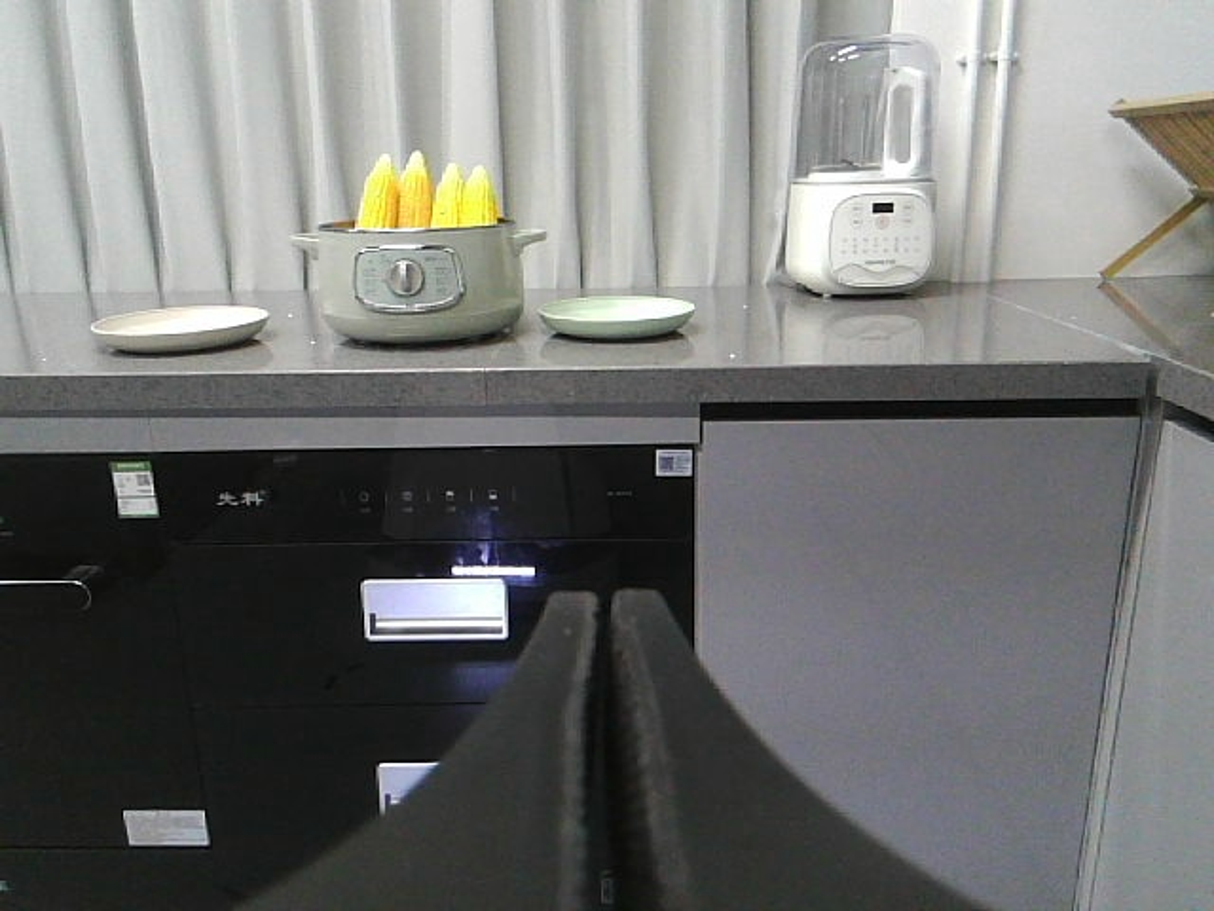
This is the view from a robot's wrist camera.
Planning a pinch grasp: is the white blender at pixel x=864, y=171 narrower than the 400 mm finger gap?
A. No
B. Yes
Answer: B
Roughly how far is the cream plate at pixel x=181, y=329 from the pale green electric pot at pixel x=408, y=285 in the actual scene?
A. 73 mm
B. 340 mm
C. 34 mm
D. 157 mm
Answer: B
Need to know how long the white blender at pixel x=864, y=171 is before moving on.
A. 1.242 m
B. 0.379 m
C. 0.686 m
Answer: B
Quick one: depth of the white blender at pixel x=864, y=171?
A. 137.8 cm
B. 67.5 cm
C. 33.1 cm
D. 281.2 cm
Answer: A
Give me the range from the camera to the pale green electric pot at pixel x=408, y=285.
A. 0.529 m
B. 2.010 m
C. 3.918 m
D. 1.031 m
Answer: D
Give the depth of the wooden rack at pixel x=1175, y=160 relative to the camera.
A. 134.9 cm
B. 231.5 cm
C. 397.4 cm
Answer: A
